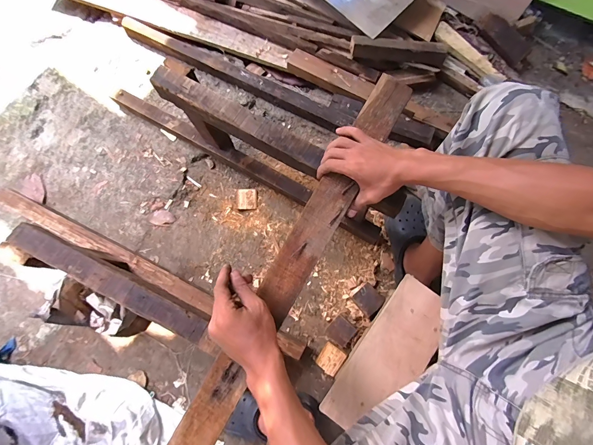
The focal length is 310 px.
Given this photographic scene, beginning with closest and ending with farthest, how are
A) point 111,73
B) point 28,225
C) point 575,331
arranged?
point 575,331 < point 28,225 < point 111,73

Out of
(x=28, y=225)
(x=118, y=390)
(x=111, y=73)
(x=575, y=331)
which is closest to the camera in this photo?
(x=575, y=331)

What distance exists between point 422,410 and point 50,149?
1.171 meters

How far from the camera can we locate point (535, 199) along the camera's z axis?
355mm

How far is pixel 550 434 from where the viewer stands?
262 mm

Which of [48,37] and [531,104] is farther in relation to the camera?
[48,37]

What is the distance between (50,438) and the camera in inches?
30.51

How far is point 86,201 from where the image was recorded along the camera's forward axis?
0.940 metres

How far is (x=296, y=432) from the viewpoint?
34.0 cm

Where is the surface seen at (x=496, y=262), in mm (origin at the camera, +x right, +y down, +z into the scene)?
(280, 56, 414)

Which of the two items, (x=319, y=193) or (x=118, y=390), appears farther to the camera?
(x=118, y=390)

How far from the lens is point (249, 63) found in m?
1.012

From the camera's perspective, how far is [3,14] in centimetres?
114.7

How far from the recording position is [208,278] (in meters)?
0.859

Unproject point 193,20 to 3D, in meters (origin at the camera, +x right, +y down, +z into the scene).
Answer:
(-0.324, -0.646, 1.020)

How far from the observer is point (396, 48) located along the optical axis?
2.843 feet

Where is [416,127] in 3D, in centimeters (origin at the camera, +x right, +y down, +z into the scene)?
(34.4, -27.0, 85.7)

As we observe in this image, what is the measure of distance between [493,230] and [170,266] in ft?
2.586

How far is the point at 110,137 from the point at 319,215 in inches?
31.82

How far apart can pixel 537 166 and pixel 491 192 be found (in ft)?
0.186

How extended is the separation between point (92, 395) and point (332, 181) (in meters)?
0.769

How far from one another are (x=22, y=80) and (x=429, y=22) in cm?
131.3

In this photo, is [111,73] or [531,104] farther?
[111,73]
